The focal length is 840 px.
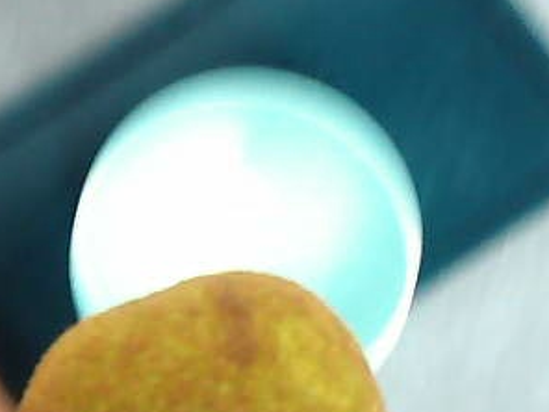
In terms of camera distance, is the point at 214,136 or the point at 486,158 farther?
the point at 486,158

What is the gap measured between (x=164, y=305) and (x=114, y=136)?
0.809 feet

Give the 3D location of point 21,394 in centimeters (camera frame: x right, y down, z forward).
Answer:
(-10.3, 7.7, 33.4)

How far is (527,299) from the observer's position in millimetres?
360

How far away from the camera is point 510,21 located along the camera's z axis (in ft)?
1.222

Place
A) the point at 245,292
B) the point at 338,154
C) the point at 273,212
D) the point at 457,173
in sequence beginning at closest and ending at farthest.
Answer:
the point at 245,292 → the point at 338,154 → the point at 273,212 → the point at 457,173

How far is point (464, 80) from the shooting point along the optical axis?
36.9 centimetres

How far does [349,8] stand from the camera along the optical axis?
37.1 cm

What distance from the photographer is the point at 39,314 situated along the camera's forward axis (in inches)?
13.32

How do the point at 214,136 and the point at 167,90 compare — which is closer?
the point at 214,136

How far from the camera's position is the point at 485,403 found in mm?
352

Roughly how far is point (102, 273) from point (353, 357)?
19.7 cm

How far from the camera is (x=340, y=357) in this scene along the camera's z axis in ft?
0.383

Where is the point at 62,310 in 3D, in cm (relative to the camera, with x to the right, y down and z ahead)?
(-8.7, 4.3, 34.0)

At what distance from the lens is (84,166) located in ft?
1.153

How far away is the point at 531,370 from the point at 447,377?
0.035 m

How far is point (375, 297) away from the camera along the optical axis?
31.4cm

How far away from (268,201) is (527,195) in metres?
0.111

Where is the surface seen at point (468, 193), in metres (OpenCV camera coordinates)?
(0.081, -0.005, 0.362)

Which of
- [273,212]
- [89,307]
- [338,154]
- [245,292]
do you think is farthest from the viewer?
[273,212]

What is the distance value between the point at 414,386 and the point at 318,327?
24.7 centimetres

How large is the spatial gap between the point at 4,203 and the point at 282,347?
259mm

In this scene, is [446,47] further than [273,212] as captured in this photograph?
Yes
